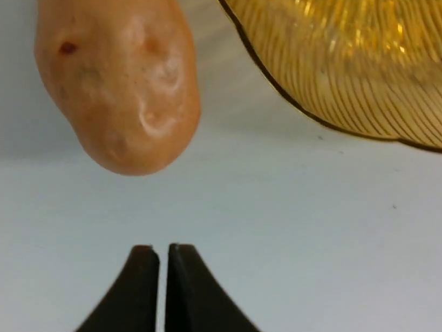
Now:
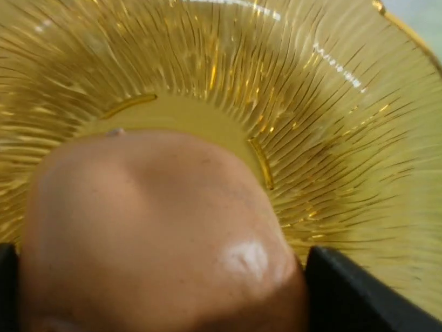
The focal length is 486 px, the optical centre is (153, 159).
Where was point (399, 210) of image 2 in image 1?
out of view
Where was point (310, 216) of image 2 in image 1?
out of view
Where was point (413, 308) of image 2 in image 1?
on the gripper
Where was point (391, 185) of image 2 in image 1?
out of view
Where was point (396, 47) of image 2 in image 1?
out of view
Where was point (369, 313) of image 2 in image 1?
on the gripper
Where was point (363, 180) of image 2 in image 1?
out of view
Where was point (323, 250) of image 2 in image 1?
on the gripper
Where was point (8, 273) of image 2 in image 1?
on the gripper
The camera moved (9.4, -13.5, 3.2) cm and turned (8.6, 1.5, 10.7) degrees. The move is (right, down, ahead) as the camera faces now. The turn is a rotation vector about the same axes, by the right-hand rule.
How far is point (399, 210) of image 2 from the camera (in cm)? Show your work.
Match in image 1: out of view, so can't triangulate
Estimated depth ≈ 20.6 cm
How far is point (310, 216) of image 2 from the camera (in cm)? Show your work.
Match in image 1: out of view, so can't triangulate
Estimated depth ≈ 21.6 cm
